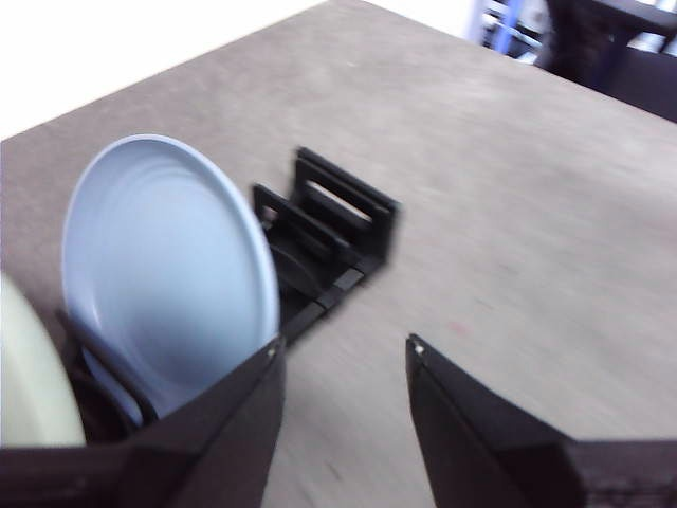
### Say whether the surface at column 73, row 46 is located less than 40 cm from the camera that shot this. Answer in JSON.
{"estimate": false}

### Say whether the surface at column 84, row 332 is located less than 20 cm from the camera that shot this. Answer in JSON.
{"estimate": false}

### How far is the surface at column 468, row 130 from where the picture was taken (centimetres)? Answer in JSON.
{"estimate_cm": 60.4}

